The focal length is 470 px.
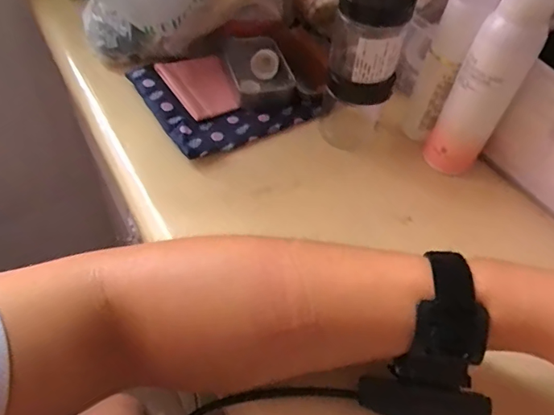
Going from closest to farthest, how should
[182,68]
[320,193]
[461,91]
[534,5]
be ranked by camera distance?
1. [534,5]
2. [461,91]
3. [320,193]
4. [182,68]

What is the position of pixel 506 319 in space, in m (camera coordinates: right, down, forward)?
(0.116, 0.057, 0.246)

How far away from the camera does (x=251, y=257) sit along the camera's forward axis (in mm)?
273

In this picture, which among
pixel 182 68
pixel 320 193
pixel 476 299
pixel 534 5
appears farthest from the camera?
pixel 182 68

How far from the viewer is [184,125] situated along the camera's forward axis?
430 millimetres

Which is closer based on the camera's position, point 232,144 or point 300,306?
point 300,306

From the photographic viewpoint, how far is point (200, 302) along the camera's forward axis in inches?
10.25

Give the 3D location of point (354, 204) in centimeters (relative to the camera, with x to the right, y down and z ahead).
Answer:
(7.1, -0.3, 43.8)

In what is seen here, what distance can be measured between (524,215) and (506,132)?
76 millimetres

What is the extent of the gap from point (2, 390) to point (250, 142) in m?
0.286

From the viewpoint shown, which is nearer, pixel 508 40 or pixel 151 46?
pixel 508 40

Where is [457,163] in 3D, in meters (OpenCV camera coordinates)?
(0.160, -0.039, 0.427)

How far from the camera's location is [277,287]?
0.854ft

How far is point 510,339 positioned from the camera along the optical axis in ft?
0.813

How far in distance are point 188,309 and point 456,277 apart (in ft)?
0.481

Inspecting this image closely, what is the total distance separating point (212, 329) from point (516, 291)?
0.524 ft

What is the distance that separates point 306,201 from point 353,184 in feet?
0.172

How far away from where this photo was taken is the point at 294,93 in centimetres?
46.6

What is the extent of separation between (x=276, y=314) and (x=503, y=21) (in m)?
0.262

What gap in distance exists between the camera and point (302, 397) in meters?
0.289

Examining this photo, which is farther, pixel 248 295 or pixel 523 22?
pixel 523 22

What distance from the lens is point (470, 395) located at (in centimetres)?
26.3

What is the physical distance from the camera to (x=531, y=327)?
0.801 ft
